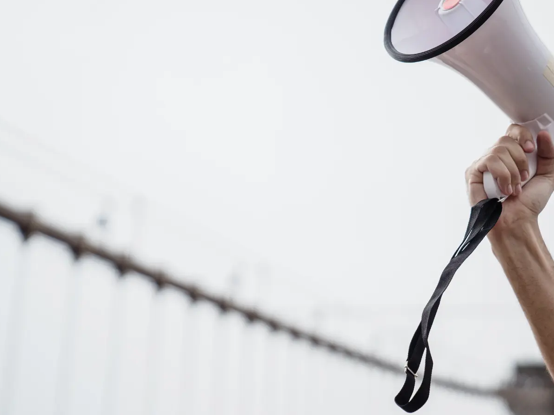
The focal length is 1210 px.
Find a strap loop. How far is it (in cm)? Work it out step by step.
Location: (427, 317)
Edges: (401, 406), (489, 198)
Size in the image = sqrt((489 - 401)**2 + (406 - 198)**2) = 226 px
Real size ~ 27.4 cm
Depth = focal length * real size / size in the image = 1210 * 27.4 / 226 = 146.7 cm
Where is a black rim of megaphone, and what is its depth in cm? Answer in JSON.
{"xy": [476, 21], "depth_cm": 154.3}
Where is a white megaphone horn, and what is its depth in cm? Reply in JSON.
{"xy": [500, 52], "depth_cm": 157.4}
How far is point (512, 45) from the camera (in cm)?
157.5
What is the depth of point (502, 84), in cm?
161.5
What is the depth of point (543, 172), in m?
1.683
